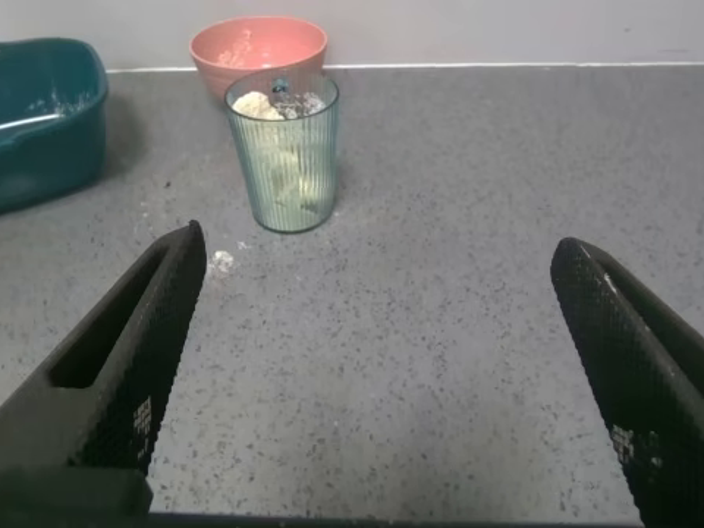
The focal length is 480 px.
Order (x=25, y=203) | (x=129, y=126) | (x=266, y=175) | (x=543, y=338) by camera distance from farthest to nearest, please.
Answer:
(x=129, y=126) → (x=25, y=203) → (x=266, y=175) → (x=543, y=338)

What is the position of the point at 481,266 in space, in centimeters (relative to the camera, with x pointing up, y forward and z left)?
(-0.2, 37.4, -10.1)

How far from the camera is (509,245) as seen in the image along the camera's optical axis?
391mm

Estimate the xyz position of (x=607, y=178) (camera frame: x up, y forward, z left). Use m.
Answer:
(0.082, 0.459, -0.244)

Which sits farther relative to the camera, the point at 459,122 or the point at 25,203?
the point at 459,122

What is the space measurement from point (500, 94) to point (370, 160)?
21.6 cm

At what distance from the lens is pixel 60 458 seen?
0.059 meters

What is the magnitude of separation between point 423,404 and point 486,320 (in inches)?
3.24

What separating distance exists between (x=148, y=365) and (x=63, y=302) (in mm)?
317

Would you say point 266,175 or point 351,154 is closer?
point 266,175

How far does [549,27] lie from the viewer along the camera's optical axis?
60.7cm

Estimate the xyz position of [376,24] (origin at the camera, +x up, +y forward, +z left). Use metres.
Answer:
(0.299, 0.596, -0.030)

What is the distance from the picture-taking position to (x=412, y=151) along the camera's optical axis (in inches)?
19.25

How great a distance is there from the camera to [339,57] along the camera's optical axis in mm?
623

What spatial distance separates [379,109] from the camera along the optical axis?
0.552m

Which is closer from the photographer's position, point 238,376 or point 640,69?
point 238,376

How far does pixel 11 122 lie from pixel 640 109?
2.297 feet

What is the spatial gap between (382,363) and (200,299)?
0.141 m

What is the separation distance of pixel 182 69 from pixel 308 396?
514mm

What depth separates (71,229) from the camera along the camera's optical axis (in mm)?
402

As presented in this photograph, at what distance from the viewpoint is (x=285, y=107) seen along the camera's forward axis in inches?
15.57

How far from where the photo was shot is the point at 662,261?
0.380 metres

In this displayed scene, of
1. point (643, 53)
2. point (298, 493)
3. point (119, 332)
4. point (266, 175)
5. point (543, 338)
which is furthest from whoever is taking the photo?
point (643, 53)
